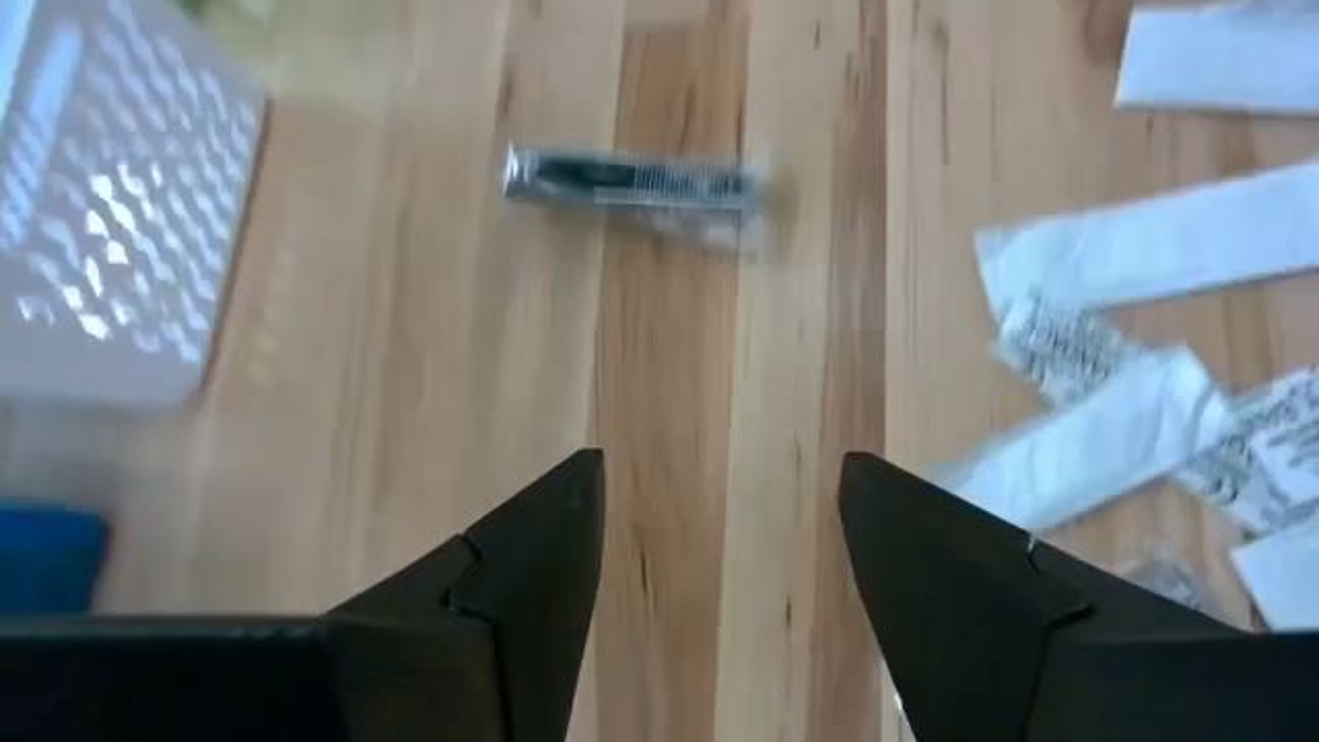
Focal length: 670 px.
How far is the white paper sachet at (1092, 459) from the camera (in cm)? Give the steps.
Actual size ≈ 2.5 cm
Edge pixels: (1063, 409), (1114, 496)
Size in pixels = sqrt((1114 - 1063)^2 + (496 - 409)^2) = 101 px
Distance from the camera = focal length * actual size / size in pixels = 670 * 2.5 / 101 = 16.6 cm
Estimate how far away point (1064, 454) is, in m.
0.176
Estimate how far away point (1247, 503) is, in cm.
16.7
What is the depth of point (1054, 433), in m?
0.177
